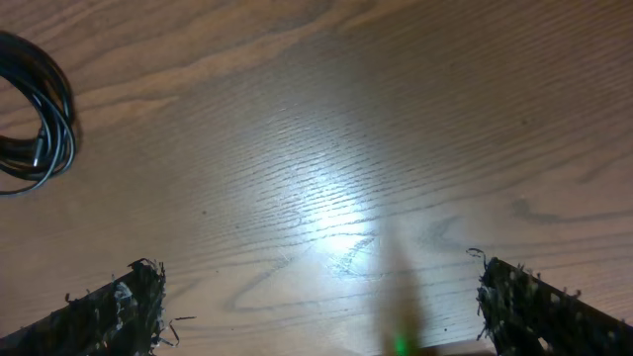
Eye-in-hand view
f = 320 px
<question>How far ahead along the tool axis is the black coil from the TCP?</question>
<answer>about 0.191 m</answer>
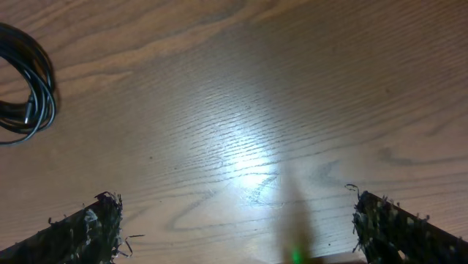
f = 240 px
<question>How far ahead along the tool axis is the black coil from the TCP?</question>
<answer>about 0.191 m</answer>
